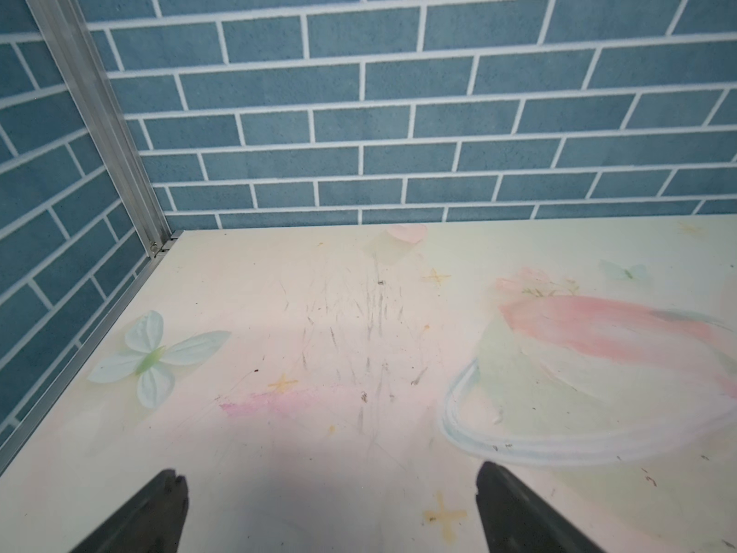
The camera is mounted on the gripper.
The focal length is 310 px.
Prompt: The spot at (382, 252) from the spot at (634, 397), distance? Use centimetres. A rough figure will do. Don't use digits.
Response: Twenty-four centimetres

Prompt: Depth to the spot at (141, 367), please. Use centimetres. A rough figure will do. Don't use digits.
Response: Twenty-four centimetres

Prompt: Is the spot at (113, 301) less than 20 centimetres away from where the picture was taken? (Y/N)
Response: N

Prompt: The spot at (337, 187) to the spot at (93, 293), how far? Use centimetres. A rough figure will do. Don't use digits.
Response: Thirty-two centimetres

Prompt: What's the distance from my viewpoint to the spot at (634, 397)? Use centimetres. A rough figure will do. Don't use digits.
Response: Twenty-four centimetres

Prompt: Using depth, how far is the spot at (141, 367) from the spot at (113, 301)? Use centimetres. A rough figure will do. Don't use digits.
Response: Eighteen centimetres

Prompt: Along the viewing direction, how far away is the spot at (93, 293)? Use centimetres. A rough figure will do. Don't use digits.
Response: Thirty-three centimetres

